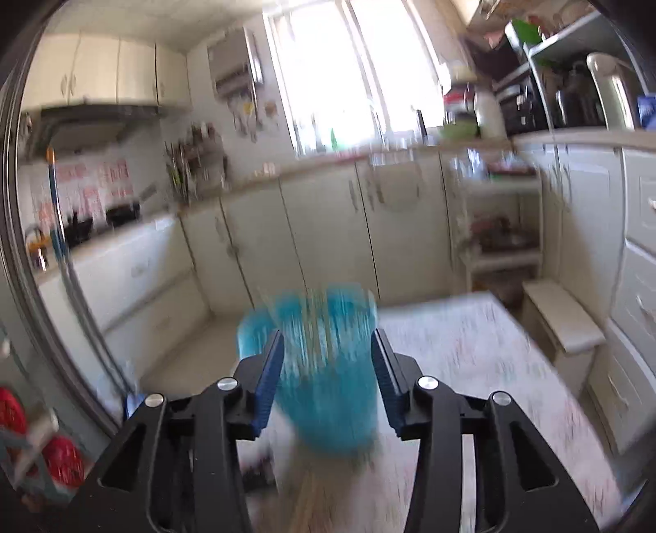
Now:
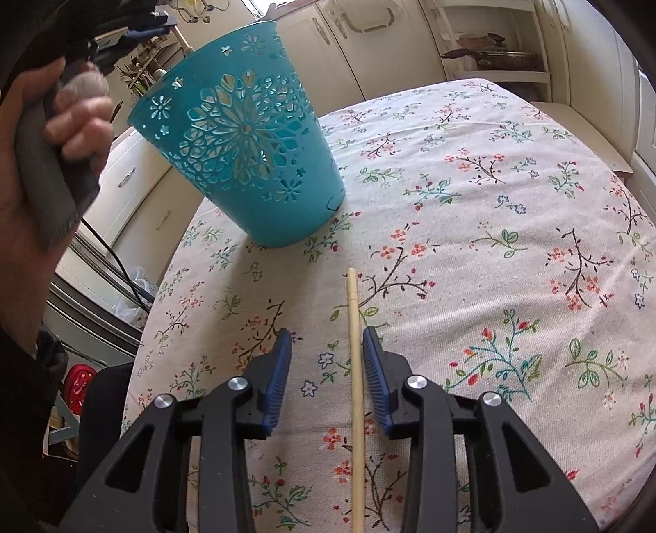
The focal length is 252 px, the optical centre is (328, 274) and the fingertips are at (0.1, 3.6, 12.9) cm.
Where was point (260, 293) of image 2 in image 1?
[307, 489]
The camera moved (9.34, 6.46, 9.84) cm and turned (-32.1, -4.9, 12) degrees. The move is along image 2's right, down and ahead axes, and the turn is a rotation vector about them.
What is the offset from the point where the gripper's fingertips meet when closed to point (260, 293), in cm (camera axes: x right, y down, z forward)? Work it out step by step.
In image 1: (307, 489)
Lens distortion: too large to triangulate
Estimated depth ≈ 18.6 cm
Right of the camera ≈ -5.2 cm
Down from the camera ≈ 1.4 cm
Offset = (right, down, depth) - fingertips = (-5.2, 1.4, 18.6) - (0.1, 3.6, 12.9) = (-5.3, -2.2, 5.7) cm
Between the fingers? no
